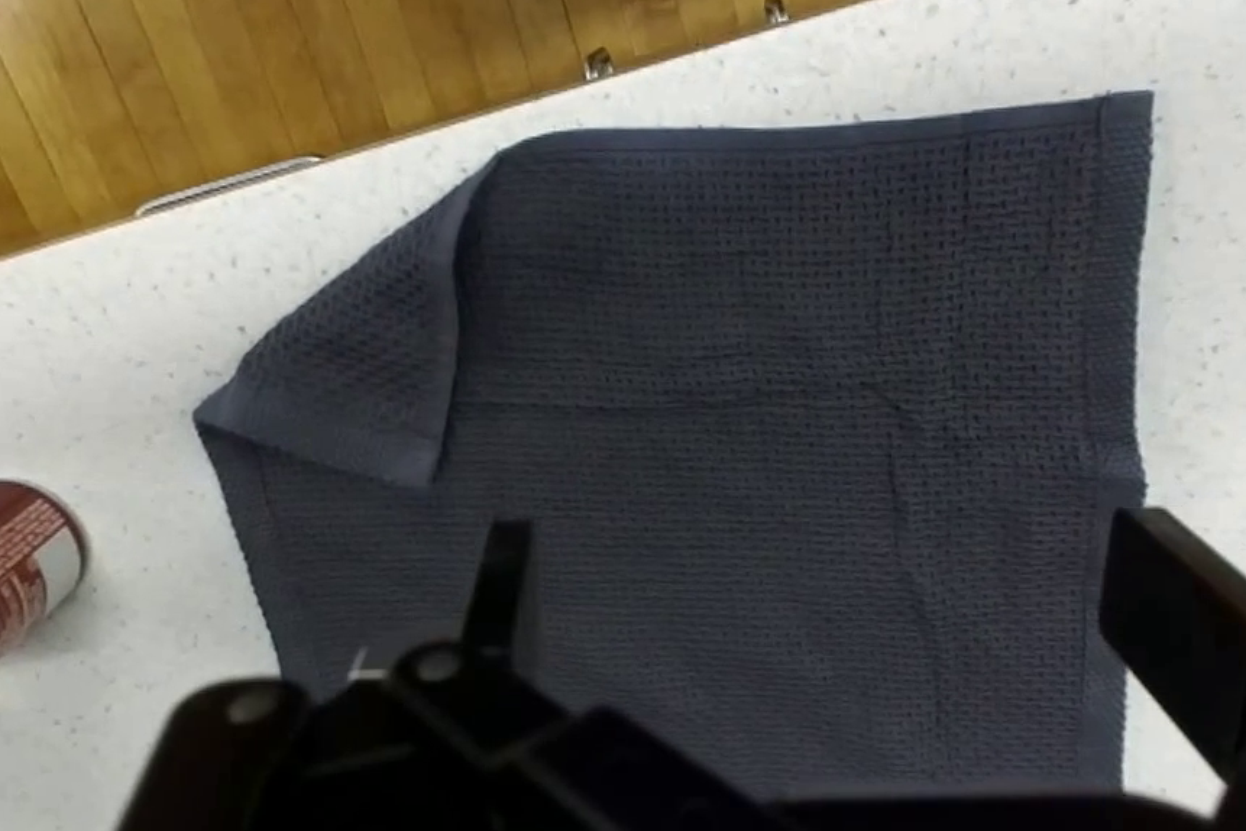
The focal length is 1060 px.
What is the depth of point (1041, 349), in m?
0.366
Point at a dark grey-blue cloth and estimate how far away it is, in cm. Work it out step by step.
Pixel: (738, 349)
Opposite edges: (218, 469), (1135, 438)
Size in the image = √((1135 - 218)² + (469 - 438)²) = 918 px
Physical size ≈ 34.2 cm
Depth = focal length × physical size / size in the image = 1060 × 34.2 / 918 = 39.5 cm
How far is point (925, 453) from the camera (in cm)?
38.5
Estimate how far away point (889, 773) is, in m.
0.439
